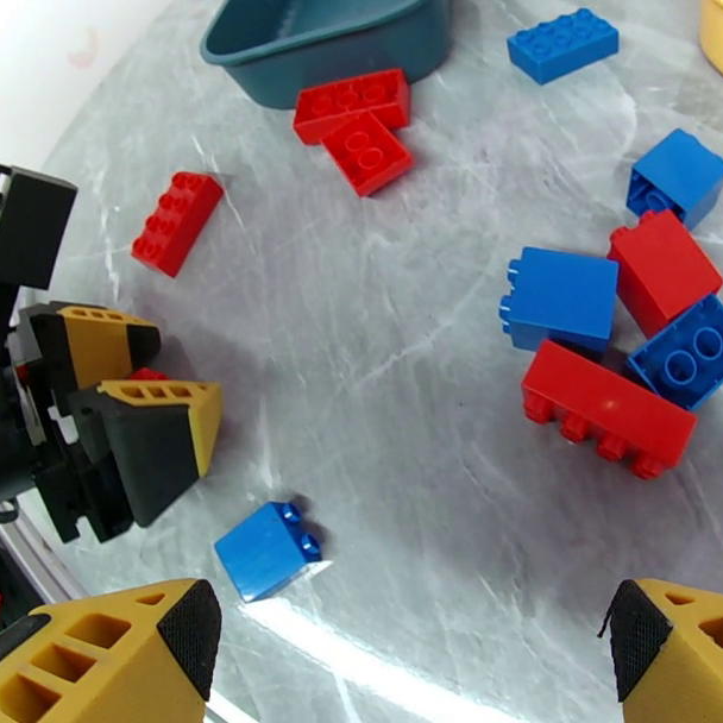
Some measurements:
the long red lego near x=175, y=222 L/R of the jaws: Left.
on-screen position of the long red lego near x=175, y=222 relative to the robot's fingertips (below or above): Above.
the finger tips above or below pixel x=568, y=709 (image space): Above.
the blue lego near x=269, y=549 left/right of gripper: Left.
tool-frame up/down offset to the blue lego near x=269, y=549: Down 7.3 cm.
